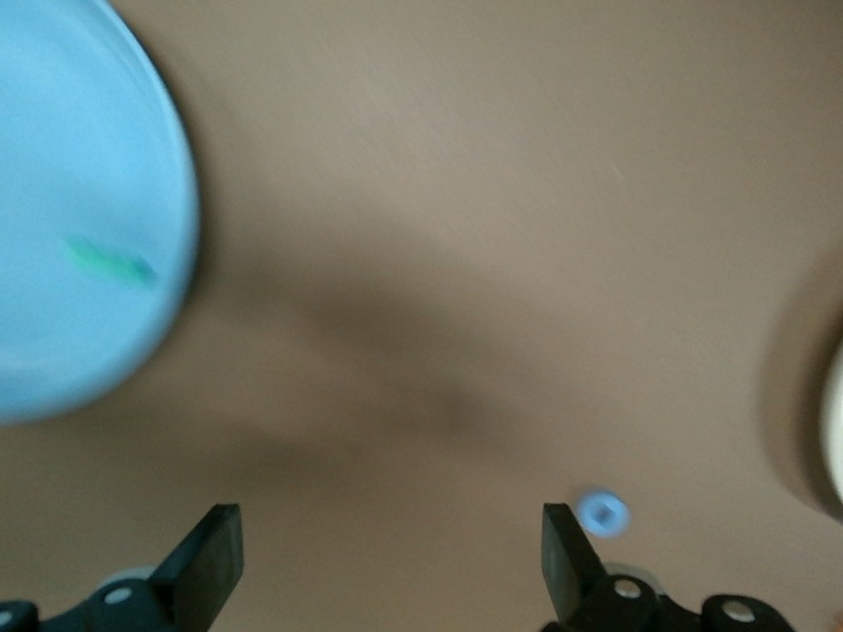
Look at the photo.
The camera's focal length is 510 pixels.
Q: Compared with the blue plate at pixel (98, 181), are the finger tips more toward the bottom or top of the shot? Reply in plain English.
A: The finger tips are closer to the bottom edge than the blue plate at pixel (98, 181).
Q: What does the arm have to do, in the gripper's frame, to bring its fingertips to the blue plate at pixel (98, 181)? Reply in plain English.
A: To get to the blue plate at pixel (98, 181): 132 millimetres left, 118 millimetres up and 66 millimetres forward.
